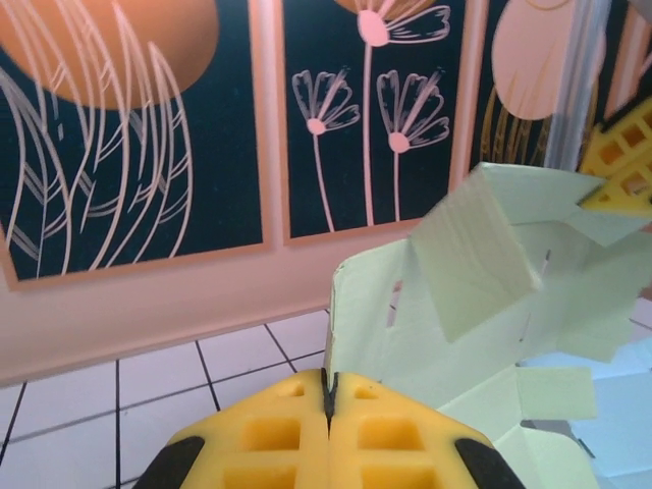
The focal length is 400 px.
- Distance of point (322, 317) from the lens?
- roughly 61.7 cm
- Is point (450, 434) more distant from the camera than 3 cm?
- yes
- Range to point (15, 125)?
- roughly 43.4 cm
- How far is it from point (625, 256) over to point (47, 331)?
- roughly 61.0 cm
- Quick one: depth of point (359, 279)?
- roughly 12.0 cm
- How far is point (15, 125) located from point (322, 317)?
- roughly 44.9 cm
